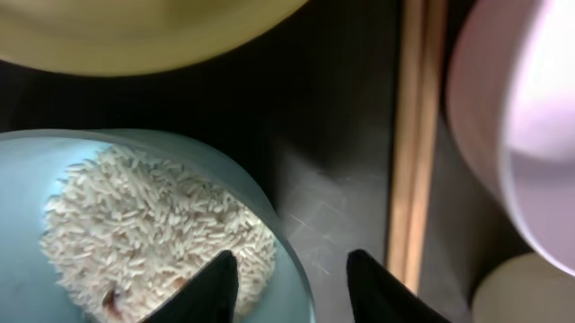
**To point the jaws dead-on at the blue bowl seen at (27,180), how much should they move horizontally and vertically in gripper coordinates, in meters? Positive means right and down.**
(-0.091, -0.022)

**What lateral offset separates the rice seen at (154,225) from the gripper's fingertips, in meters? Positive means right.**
-0.051

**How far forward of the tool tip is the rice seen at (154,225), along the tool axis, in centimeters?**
1.8

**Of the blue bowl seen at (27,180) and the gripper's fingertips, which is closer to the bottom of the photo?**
the gripper's fingertips

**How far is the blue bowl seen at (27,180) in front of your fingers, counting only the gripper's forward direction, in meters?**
0.017

